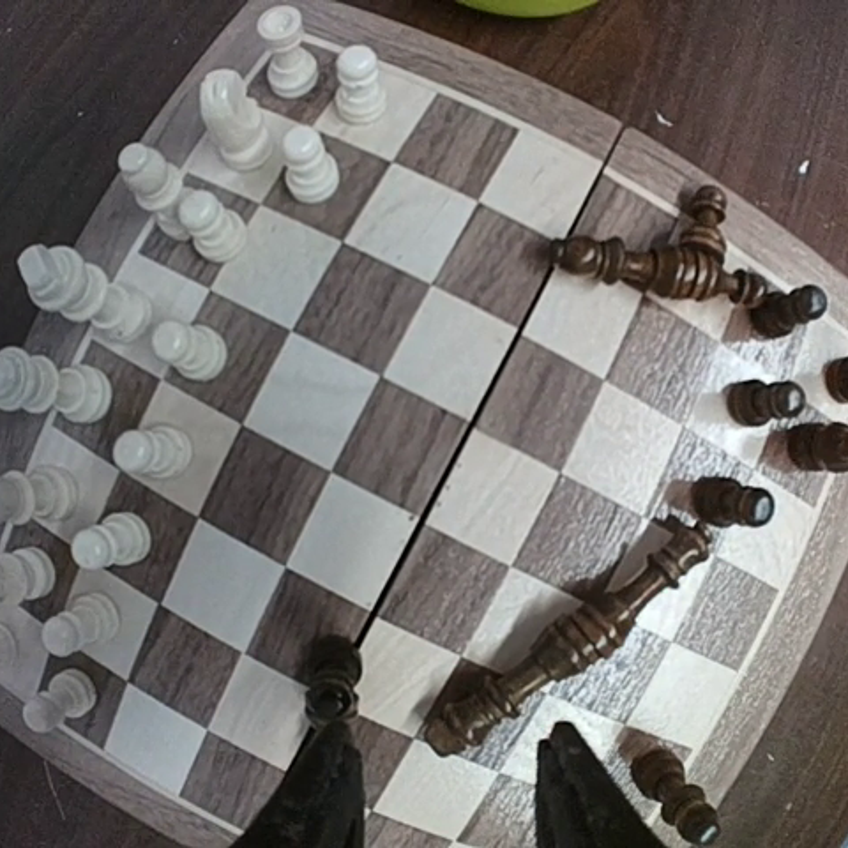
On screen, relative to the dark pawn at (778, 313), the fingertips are lower.
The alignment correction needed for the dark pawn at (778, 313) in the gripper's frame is 4 inches right and 2 inches up.
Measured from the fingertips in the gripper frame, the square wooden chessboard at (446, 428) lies 0 inches left, 1 inch up and 4 inches forward.
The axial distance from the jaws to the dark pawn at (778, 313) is 4 inches.
